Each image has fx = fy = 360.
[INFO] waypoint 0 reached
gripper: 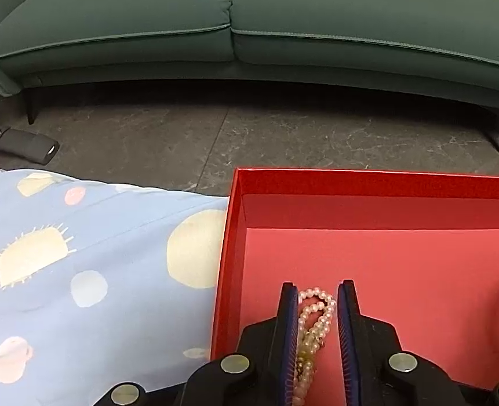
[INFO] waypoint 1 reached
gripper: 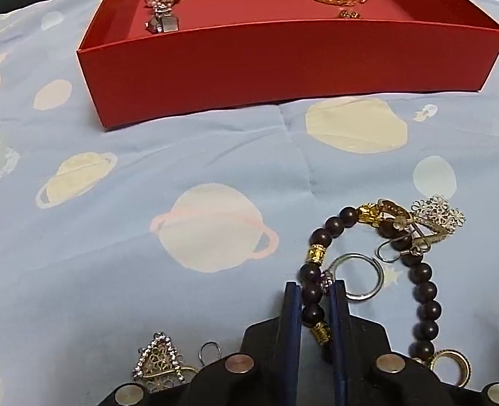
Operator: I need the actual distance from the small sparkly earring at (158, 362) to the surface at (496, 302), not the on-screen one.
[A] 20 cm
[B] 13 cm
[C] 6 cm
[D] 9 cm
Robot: [B] 13 cm
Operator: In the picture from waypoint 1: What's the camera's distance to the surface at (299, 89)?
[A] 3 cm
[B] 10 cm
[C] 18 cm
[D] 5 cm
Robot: [C] 18 cm
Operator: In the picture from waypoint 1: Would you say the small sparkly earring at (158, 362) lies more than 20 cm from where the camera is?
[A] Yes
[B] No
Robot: [B] No
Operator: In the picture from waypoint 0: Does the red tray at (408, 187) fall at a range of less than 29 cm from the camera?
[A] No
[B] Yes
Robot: [B] Yes
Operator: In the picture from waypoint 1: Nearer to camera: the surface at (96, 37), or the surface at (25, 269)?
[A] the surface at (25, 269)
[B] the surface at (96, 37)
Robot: [A] the surface at (25, 269)
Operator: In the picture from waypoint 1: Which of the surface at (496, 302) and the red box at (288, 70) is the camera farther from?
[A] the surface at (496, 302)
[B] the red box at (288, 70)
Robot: [B] the red box at (288, 70)
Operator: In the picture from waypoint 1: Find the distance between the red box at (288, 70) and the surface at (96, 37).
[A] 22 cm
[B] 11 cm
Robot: [B] 11 cm
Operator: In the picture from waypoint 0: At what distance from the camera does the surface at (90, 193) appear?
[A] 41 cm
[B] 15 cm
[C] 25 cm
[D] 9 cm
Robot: [C] 25 cm
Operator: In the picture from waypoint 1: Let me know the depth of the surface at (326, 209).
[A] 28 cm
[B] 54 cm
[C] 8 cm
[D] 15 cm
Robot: [D] 15 cm
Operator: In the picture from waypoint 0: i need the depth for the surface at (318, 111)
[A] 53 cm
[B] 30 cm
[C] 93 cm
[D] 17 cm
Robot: [C] 93 cm
